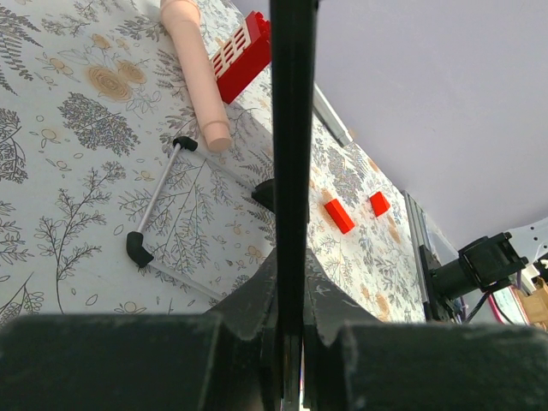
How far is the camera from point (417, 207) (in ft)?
3.002

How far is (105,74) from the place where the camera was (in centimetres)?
34.3

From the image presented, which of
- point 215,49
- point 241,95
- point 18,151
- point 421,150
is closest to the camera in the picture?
point 18,151

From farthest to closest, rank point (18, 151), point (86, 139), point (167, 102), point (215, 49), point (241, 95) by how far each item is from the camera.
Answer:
1. point (215, 49)
2. point (241, 95)
3. point (167, 102)
4. point (86, 139)
5. point (18, 151)

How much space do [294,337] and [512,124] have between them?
89.0cm

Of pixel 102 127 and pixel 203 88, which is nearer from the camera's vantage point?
pixel 102 127

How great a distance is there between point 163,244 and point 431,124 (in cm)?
71.9

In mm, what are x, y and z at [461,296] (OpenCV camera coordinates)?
(338, 165, 639)

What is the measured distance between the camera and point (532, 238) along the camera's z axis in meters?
0.563

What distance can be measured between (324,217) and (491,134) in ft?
1.788

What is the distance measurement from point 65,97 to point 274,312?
28.6cm

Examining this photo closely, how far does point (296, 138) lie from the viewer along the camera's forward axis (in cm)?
6.2

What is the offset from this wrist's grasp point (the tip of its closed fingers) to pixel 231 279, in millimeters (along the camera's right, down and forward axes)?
(-42, 42, 163)

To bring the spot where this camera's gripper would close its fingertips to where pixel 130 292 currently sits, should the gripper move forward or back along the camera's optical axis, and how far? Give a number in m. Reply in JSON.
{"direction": "forward", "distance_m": 0.093}

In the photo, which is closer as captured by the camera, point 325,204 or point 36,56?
point 36,56

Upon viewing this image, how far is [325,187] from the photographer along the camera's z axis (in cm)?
56.7

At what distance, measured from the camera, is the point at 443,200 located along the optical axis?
914 mm

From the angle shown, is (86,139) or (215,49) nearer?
(86,139)

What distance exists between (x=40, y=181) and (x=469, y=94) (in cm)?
80.2

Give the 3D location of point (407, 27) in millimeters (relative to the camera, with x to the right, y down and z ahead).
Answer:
(265, -353, 716)

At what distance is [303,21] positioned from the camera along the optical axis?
0.052 m

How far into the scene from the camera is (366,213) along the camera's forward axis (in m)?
0.633

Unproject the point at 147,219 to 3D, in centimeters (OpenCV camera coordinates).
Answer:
(-9.5, 1.1, 28.3)

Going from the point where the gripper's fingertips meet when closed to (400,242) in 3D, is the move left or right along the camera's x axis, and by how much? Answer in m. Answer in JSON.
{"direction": "right", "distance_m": 0.229}

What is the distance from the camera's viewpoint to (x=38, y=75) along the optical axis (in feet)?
0.940

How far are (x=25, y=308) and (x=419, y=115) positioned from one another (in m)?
0.802

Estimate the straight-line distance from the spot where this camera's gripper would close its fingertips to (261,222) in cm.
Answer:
24.3
